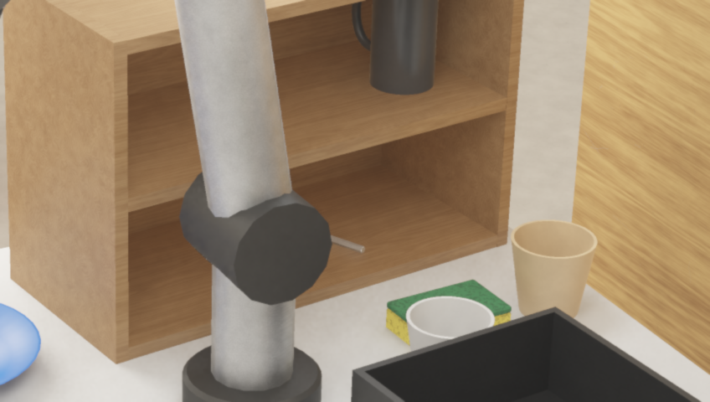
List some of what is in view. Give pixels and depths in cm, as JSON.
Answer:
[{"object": "cup", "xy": [552, 265], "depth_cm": 233.2}]

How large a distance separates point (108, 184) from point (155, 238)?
11.15 inches

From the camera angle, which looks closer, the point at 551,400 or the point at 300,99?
the point at 551,400

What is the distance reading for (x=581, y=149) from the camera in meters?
2.818

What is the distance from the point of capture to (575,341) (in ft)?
7.207

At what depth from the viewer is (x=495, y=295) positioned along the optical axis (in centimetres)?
235.8

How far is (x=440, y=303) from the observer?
2249 mm

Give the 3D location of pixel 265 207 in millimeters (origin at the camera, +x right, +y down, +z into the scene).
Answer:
(-76, 5, 2075)

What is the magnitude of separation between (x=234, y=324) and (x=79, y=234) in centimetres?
21.1

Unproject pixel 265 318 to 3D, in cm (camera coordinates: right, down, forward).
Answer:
(-7.8, 10.3, 213.4)

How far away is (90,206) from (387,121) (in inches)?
12.62

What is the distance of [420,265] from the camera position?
2459mm

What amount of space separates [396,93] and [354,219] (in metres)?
0.162

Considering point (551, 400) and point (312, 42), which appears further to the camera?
point (312, 42)

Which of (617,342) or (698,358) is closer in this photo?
(617,342)

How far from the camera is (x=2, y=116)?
15.814 ft

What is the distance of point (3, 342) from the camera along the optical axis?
2.278 m

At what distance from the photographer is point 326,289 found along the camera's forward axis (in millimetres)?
2393
